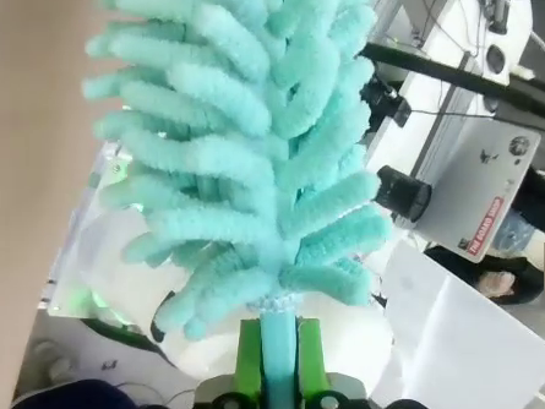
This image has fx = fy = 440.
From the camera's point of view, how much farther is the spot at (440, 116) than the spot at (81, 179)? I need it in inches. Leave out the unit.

23.7

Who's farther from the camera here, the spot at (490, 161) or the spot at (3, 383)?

spot at (490, 161)

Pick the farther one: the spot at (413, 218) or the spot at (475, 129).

spot at (475, 129)

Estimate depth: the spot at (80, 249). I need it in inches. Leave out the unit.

20.6

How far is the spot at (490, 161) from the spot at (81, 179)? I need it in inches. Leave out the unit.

37.7

